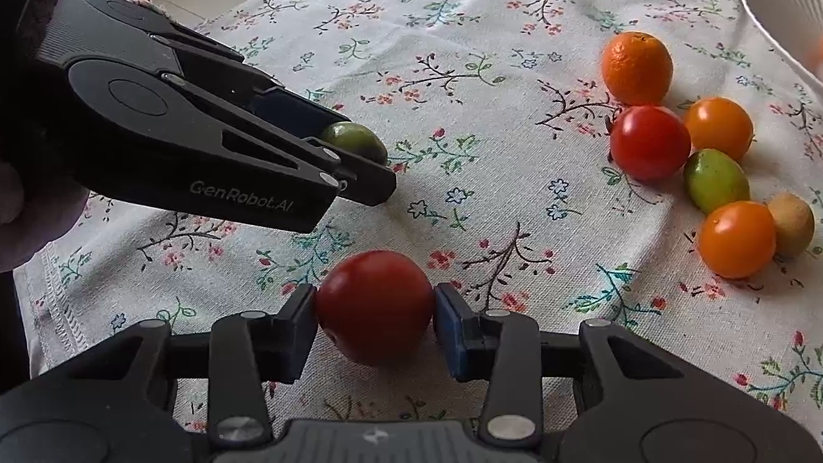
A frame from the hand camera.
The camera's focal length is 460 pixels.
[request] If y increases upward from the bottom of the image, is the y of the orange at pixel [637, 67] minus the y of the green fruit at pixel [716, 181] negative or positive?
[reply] positive
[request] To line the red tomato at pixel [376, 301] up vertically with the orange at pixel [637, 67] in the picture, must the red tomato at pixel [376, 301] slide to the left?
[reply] no
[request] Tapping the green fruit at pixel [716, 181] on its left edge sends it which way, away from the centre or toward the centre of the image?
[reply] away from the centre
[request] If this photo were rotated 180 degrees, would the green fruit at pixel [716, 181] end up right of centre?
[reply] no
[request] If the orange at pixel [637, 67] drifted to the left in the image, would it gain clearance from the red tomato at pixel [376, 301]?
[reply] no
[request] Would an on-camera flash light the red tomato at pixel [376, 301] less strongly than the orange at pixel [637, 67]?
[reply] no
